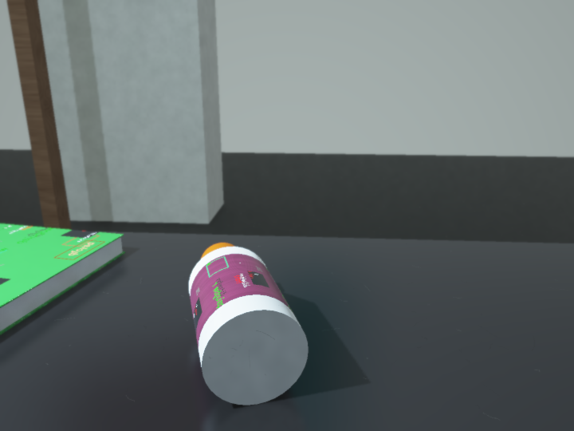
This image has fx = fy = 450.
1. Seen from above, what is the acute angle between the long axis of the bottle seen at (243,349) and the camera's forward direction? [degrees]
16 deg
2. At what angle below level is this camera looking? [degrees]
17 deg
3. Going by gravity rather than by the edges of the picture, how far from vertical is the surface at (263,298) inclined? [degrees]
75 deg
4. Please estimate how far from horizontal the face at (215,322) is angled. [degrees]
44 deg
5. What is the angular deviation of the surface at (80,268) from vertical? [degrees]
0 deg
